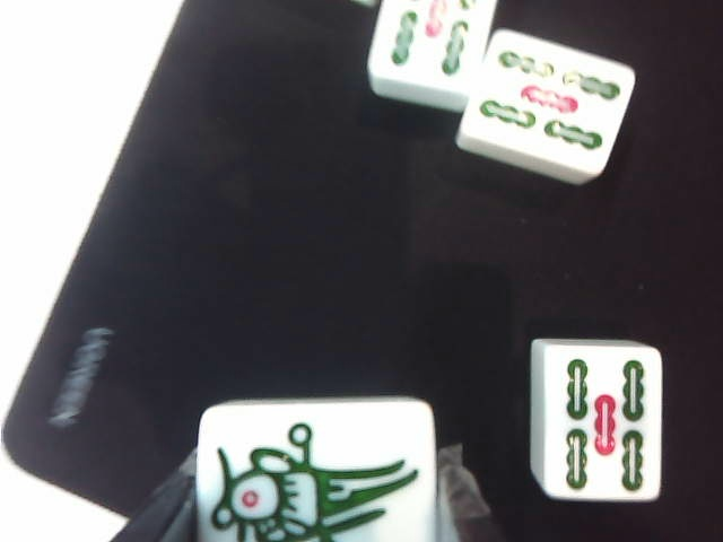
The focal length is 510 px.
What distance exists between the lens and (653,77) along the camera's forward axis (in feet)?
0.559

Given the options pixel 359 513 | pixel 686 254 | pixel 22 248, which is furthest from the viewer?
pixel 22 248

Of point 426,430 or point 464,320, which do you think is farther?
point 464,320

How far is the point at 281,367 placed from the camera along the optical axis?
0.177 m

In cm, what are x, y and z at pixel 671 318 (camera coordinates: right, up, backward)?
(9.7, -1.5, -16.7)

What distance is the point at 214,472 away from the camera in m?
0.095

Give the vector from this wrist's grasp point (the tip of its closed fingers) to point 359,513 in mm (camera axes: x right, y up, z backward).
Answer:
(7, -7, 0)

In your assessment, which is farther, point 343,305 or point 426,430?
point 343,305

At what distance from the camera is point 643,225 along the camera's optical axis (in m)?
0.169

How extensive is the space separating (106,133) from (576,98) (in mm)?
161

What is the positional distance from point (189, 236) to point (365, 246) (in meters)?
0.063

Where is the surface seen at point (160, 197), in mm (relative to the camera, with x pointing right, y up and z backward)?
(-75, 27, -183)

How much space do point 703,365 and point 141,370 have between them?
188 millimetres

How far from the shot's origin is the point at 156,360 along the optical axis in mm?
181

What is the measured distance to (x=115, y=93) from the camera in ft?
0.616

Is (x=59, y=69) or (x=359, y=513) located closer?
(x=359, y=513)

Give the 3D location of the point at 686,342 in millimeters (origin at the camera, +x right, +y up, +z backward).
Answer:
(102, -23, -166)

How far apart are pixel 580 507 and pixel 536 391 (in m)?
0.044

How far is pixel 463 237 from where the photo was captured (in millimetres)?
173

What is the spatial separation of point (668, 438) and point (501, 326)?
0.208 ft

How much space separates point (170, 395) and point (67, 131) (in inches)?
4.09

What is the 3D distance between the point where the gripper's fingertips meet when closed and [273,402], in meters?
0.017

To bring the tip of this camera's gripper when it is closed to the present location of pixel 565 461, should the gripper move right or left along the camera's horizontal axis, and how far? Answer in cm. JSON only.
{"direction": "right", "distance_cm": 6.6}

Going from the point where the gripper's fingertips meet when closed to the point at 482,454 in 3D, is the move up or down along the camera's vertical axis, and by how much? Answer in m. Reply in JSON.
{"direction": "down", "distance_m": 0.022}

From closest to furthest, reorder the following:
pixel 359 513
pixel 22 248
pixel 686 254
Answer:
1. pixel 359 513
2. pixel 686 254
3. pixel 22 248

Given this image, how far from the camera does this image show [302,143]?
7.06 inches

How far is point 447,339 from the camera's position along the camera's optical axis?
0.172 metres
